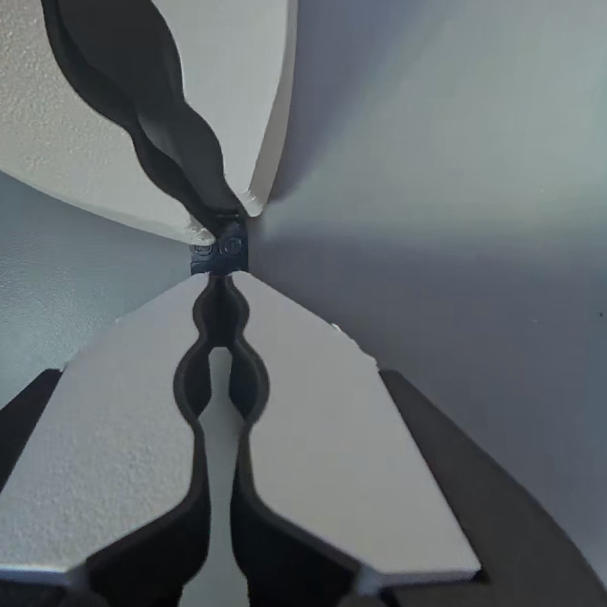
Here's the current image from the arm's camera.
**Quick one: depth of the spot at (597, 110)?**
About 0.154 m from the camera.

**Quick one: depth of the spot at (471, 586)?**
About 0.065 m from the camera.

**Quick one: depth of the spot at (4, 489)?**
About 0.066 m from the camera.

**Quick one: depth of the spot at (487, 73)?**
About 0.150 m from the camera.

**Quick one: depth of the spot at (295, 237)?**
About 0.150 m from the camera.

**Quick one: depth of the spot at (394, 349)?**
About 0.158 m from the camera.

**Find the distance between the spot at (369, 56) and the camera.**
About 0.145 m.

**What is the true 3D distance from the spot at (487, 73) to the spot at (471, 586)?**
Estimated: 0.128 m.

